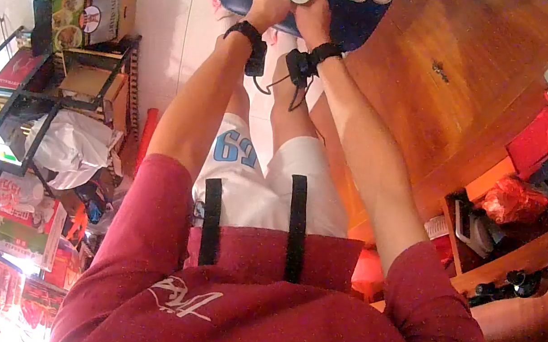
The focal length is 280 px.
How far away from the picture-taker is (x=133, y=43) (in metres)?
1.028

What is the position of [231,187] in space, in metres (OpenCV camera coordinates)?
(-0.083, 0.031, 0.534)

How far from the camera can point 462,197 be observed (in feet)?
2.194

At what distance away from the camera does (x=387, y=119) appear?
2.691 feet

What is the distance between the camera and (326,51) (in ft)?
1.433

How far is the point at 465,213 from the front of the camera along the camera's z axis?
0.657 meters

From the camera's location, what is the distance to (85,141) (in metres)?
0.785

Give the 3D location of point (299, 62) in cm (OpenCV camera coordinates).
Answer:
(4.7, -18.9, 45.3)

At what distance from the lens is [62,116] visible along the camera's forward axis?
2.465 ft

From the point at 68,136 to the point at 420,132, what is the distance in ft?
3.613

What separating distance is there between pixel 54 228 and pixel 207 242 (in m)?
0.754

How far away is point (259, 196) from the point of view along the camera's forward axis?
532 millimetres

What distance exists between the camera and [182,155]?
1.024ft

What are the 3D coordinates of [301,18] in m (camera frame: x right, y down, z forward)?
(0.052, -0.272, 0.438)
